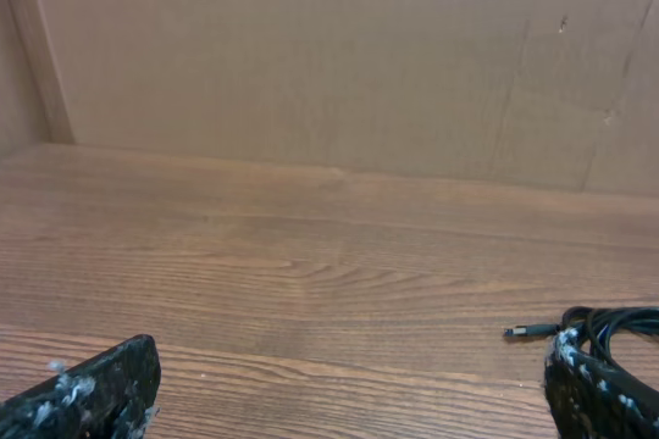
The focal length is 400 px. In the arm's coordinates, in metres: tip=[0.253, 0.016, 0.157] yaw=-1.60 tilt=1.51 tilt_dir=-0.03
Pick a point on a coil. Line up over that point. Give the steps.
Coil: pixel (657, 332)
Spot straight below the gripper: below the image
Gap right in the image ≈ 0.271 m
Gap up in the image ≈ 0.184 m
Image right, in the arm's axes = (cos(yaw), sin(yaw)) = (cos(-1.60), sin(-1.60)) = (-0.029, -1.000)
Image up, in the arm's axes = (-sin(yaw), cos(yaw)) = (1.000, -0.029)
Move = gap right × image right + gap up × image up = 0.271 × (-0.029, -1.000) + 0.184 × (1.000, -0.029) = (0.176, -0.276) m
Target = tip + move = (0.253, 0.016) + (0.176, -0.276) = (0.429, -0.260) m
Length of the move = √(0.176² + (-0.276)²) = 0.327 m
Lined up before the move (within 0.02 m)? 0.327 ≥ 0.02, so no
